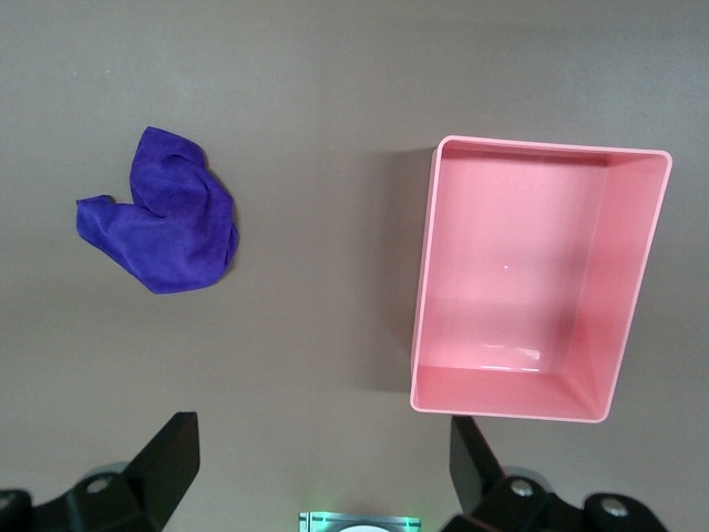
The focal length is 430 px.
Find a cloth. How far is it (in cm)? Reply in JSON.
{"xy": [173, 238], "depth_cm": 53.2}
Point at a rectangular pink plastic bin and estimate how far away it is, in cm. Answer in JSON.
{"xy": [540, 229], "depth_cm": 55.5}
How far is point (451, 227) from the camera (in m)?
0.56
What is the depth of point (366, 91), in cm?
51.6
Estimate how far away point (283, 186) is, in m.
0.55
